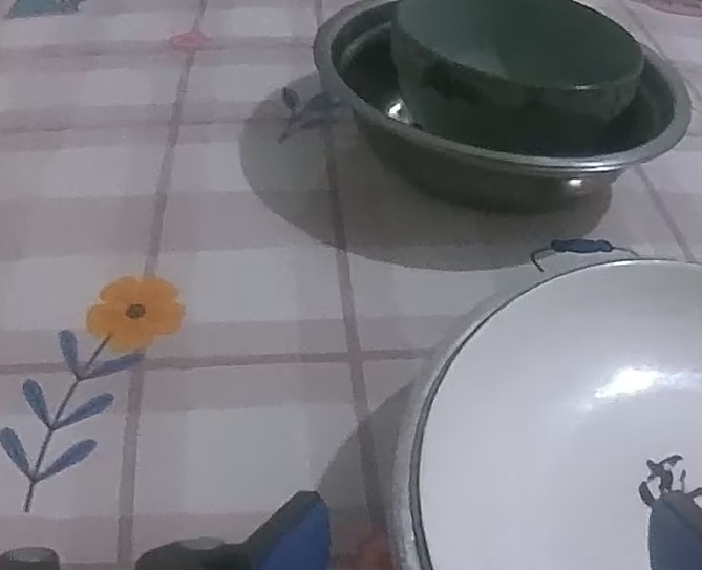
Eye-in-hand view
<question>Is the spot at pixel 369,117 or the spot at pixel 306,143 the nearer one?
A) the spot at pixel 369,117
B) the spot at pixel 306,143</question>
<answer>A</answer>
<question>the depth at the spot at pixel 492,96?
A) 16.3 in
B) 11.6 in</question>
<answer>B</answer>
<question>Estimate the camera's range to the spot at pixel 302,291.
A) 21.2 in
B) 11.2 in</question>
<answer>B</answer>
